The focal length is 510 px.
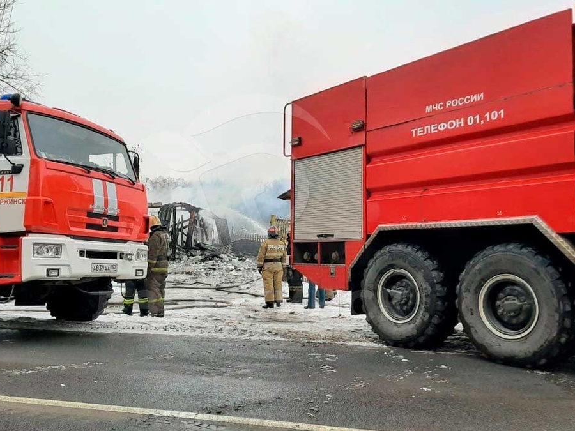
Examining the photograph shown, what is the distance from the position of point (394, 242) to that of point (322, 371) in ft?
6.66

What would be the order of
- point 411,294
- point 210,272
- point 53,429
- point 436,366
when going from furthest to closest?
point 210,272
point 411,294
point 436,366
point 53,429

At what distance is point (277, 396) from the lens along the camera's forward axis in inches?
143

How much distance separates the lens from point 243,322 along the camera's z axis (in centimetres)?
769

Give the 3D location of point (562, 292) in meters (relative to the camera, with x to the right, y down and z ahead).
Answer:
(2.26, 0.64, 4.39)

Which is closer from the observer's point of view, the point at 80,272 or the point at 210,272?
the point at 80,272

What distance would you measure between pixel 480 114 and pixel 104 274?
14.9 ft

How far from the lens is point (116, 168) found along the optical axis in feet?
22.3

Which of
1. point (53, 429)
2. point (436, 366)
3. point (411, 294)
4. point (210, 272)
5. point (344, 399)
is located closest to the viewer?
point (53, 429)

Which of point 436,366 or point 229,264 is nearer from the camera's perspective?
point 436,366

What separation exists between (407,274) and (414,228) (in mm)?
510

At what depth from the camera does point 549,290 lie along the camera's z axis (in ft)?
14.5

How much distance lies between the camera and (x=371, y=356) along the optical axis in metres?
5.14

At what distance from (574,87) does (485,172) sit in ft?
3.33

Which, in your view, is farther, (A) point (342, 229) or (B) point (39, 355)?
(A) point (342, 229)

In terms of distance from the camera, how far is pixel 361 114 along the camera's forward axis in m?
6.15

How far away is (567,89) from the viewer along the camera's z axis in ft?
15.0

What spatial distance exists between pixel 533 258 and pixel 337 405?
2299 millimetres

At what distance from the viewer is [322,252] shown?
663 cm

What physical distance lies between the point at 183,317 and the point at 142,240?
1796 mm

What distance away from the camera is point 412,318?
5.54m

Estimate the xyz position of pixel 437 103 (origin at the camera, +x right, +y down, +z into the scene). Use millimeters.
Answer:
(1565, -1175, 5459)

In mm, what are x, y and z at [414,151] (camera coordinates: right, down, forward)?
(1378, -705, 5688)
